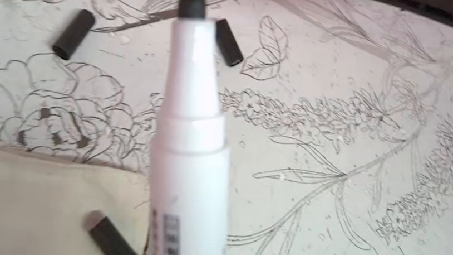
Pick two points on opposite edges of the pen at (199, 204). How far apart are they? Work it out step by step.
Actual span: about 1.3 cm
Edge pixels: (150, 203), (229, 206)
Span in the image = sqrt((229 - 150)^2 + (206 - 203)^2) = 79 px
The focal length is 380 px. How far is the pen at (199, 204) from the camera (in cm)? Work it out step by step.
Depth = focal length * actual span / span in the image = 380 * 1.3 / 79 = 6.3 cm
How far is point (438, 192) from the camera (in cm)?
32.3
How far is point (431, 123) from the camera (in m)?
0.355
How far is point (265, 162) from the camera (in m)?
0.274
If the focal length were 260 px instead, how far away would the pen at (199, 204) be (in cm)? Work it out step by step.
Depth = focal length * actual span / span in the image = 260 * 1.3 / 79 = 4.3 cm
